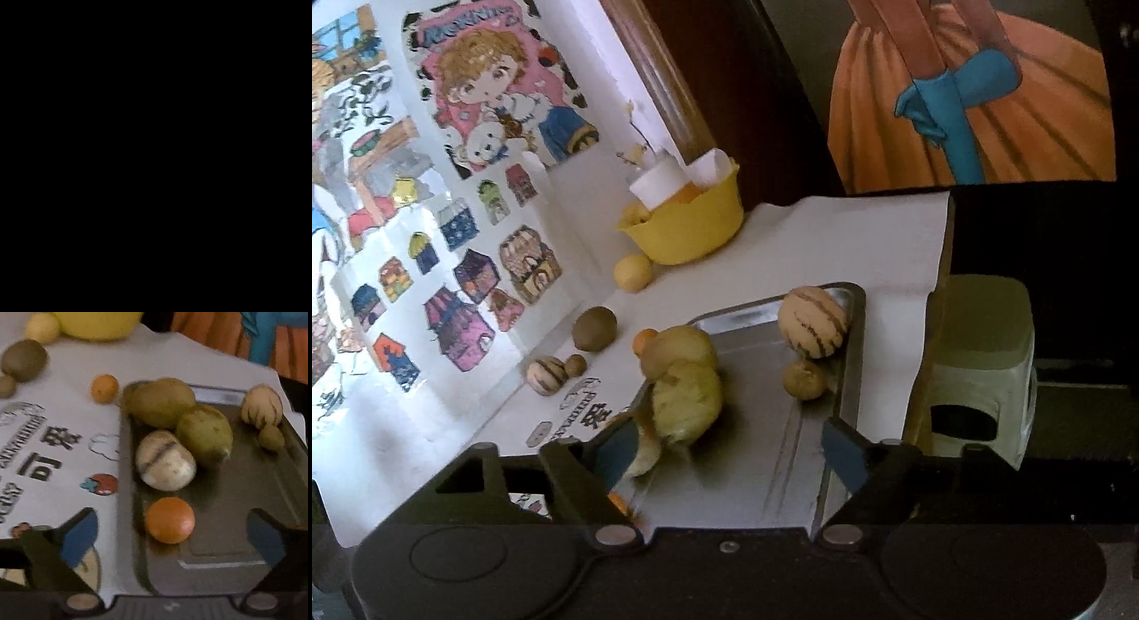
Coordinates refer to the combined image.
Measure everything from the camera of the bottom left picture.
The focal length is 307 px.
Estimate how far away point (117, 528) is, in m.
0.204
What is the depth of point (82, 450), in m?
0.280
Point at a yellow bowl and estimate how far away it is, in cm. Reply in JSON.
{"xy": [97, 312], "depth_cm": 46.6}
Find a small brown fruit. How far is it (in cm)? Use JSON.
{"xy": [271, 436], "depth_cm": 32.6}
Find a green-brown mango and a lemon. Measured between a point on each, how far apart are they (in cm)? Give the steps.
Green-brown mango: pixel (204, 435), depth: about 26.7 cm
Lemon: pixel (41, 328), depth: about 44.6 cm
Gap across the image: about 30.1 cm
Depth gap = 44.6 - 26.7 = 17.9 cm
Straight-line distance = sqrt(gap across the image^2 + depth gap^2) = sqrt(30.1^2 + 17.9^2) = 35.0 cm
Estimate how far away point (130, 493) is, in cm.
23.0
